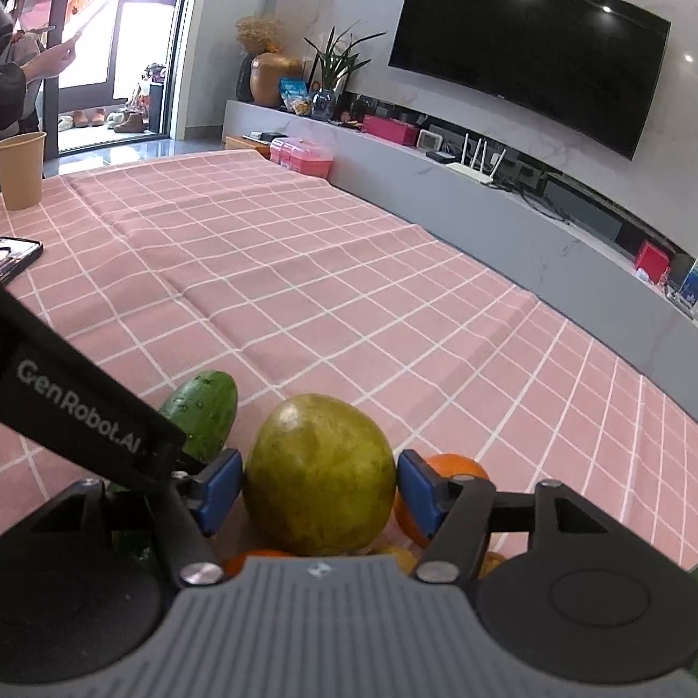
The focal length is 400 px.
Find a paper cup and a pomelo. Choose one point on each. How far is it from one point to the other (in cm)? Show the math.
Paper cup: pixel (21, 169), depth ≈ 33.4 cm
Pomelo: pixel (319, 475), depth ≈ 12.2 cm
Offset across the image ≈ 44.1 cm
Depth offset = 33.4 − 12.2 = 21.2 cm
Distance = √(offset across the image² + depth offset²) = √(44.1² + 21.2²) = 48.9 cm
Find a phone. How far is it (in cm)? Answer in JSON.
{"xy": [8, 258], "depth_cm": 26.8}
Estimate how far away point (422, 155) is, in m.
1.56
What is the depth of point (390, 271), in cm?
37.9
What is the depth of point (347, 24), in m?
1.61
